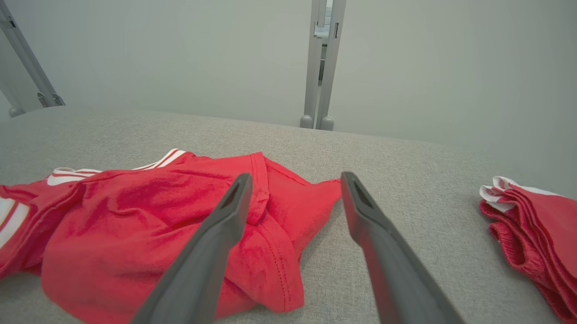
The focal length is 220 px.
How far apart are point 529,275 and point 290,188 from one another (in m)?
0.242

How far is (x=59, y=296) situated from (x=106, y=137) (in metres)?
0.276

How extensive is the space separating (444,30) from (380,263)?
68.5 centimetres

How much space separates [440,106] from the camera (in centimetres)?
64.4

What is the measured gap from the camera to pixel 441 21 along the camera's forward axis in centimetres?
52.0

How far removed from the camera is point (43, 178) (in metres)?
0.280

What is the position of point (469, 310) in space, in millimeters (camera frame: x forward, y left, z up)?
(184, -157, -130)

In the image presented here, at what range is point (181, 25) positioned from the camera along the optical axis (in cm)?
61.5

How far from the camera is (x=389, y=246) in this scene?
0.069 meters

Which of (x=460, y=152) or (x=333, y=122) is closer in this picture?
(x=460, y=152)

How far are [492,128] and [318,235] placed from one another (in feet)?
2.464

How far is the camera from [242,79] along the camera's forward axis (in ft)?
2.252

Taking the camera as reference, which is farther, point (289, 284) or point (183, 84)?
point (183, 84)

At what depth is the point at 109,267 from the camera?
0.486 ft

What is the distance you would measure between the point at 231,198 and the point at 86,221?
0.173 metres

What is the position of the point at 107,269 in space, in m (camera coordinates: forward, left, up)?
(0.148, 0.125, -0.075)

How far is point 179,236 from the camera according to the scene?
0.168m

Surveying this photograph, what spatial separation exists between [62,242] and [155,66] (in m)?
0.695

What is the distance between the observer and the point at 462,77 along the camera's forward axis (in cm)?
58.7

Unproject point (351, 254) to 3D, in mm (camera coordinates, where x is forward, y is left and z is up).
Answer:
(217, -63, -92)

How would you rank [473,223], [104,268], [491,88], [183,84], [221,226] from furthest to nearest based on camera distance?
1. [183,84]
2. [491,88]
3. [473,223]
4. [104,268]
5. [221,226]

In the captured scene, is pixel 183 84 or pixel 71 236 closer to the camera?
pixel 71 236

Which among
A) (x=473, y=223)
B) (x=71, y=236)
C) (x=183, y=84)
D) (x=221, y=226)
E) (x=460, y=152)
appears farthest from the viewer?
(x=183, y=84)
